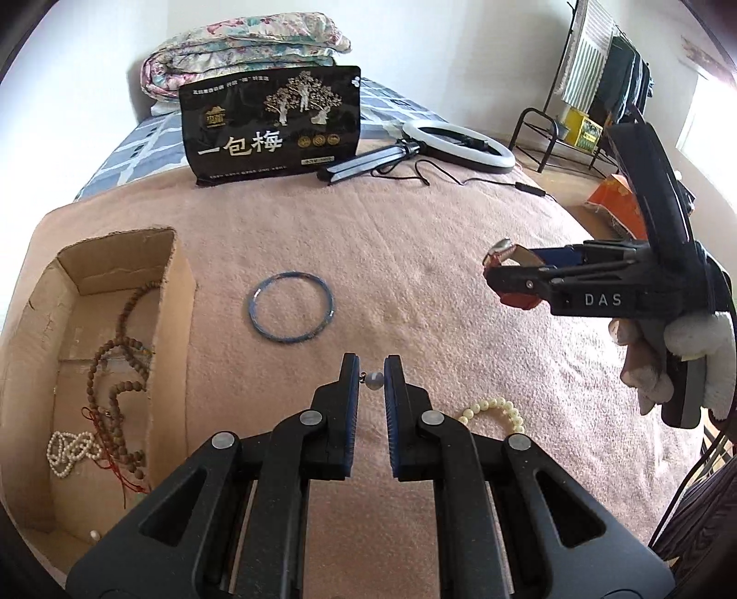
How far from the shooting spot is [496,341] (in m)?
0.229

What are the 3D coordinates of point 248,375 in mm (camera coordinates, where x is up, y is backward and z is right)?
(-60, -182, -86)

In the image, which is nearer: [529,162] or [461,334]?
[461,334]

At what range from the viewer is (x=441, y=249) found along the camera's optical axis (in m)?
0.299

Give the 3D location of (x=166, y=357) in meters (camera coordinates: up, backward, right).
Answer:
(-0.040, -0.135, -0.121)

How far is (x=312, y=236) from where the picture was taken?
283 millimetres

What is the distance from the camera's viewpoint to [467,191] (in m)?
0.399

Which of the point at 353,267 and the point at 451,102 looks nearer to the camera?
the point at 353,267

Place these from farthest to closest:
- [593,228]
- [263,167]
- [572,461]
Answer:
[593,228] > [263,167] > [572,461]

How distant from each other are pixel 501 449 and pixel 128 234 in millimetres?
274

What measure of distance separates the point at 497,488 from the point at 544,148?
103.99 inches

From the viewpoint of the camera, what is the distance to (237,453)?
63 mm

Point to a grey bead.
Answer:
[373,380]

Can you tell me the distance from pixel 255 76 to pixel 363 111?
1.649ft

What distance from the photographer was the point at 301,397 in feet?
0.585

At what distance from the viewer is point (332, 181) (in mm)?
344

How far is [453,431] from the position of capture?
0.228 ft

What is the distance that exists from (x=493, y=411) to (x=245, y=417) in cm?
17.8
